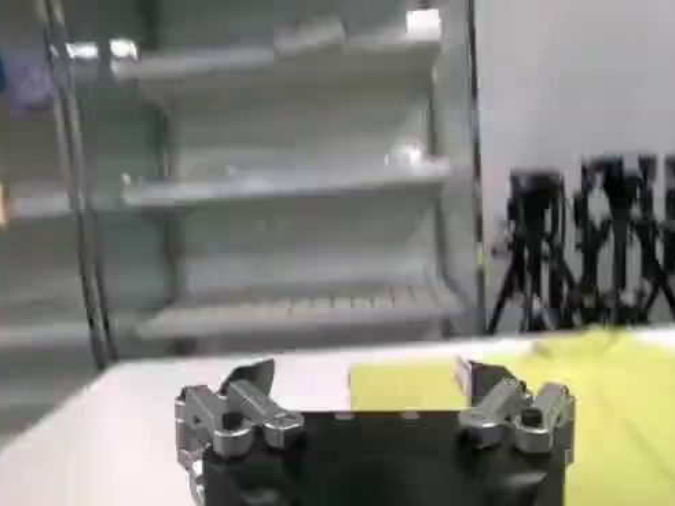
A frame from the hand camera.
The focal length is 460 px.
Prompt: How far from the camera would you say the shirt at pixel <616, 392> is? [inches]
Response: 18.8

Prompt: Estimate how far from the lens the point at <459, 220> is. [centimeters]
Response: 119.2

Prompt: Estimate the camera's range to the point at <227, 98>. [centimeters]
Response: 154.9

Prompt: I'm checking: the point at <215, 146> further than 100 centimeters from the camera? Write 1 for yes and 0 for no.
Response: 1

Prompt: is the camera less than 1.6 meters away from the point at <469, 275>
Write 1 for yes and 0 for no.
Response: 1

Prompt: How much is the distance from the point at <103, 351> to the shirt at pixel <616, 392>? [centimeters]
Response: 112.5

